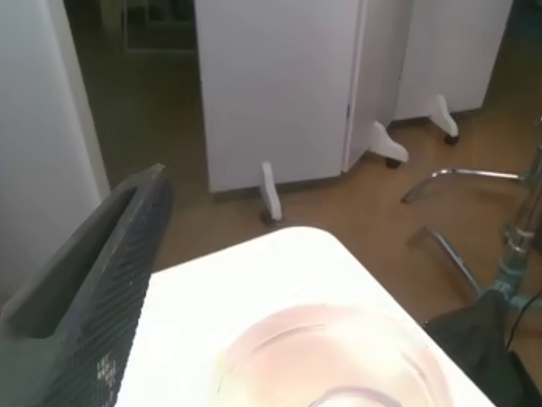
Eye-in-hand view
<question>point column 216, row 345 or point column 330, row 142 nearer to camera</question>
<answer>Point column 216, row 345</answer>
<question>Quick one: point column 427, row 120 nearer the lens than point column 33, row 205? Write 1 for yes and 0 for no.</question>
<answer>0</answer>
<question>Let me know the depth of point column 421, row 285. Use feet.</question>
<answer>4.0 ft</answer>
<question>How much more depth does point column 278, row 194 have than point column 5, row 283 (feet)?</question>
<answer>1.3 ft</answer>
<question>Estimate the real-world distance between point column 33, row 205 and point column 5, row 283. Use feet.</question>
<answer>0.9 ft</answer>
